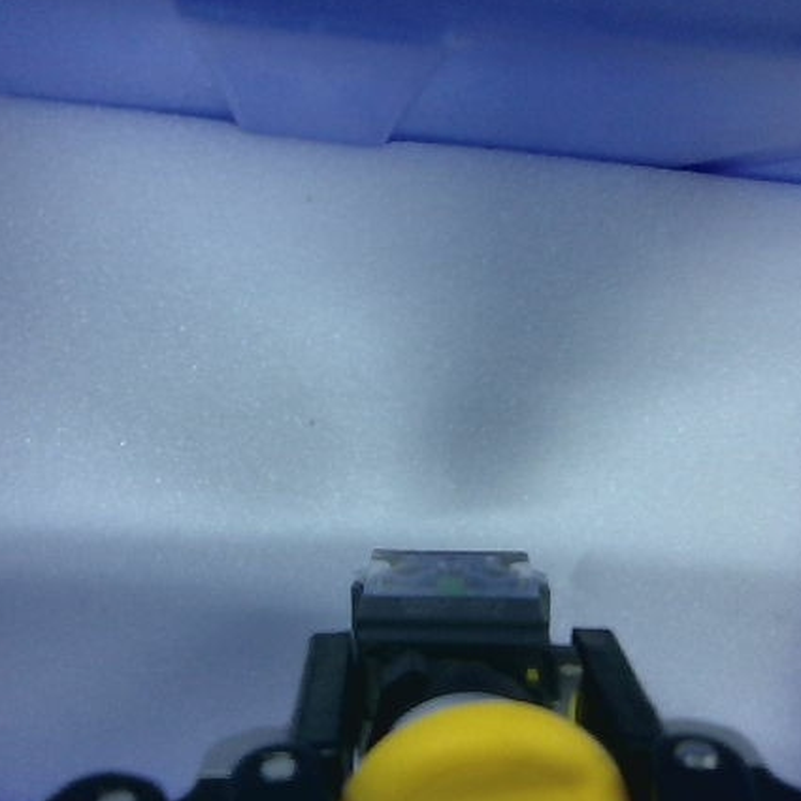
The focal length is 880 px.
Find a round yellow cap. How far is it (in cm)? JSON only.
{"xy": [490, 758], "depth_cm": 11.4}
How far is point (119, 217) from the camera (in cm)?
19.9
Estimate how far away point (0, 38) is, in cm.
13.1
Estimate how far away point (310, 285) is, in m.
0.205
